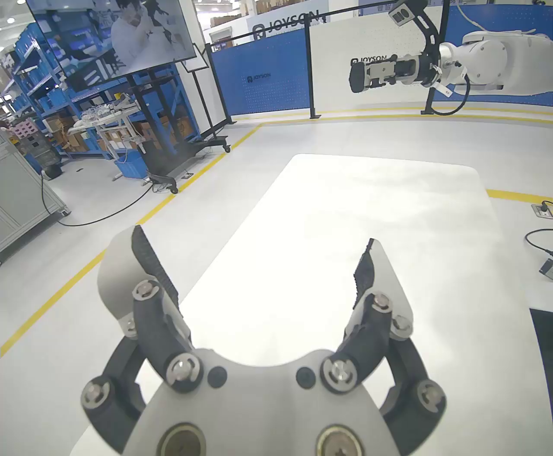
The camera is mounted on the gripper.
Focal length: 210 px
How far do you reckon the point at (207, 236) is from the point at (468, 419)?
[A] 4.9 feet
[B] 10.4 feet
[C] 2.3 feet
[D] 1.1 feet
A
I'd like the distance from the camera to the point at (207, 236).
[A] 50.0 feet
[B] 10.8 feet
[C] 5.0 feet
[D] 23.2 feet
C
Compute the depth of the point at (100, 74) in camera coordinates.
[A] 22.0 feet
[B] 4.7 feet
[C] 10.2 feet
B
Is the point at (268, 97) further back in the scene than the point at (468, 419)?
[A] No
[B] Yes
B
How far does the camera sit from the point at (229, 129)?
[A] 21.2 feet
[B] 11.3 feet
B
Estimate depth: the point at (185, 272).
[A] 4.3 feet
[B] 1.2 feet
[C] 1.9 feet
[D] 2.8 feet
A
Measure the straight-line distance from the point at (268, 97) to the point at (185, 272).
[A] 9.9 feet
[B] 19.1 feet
A
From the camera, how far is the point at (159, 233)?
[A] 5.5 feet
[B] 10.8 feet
A
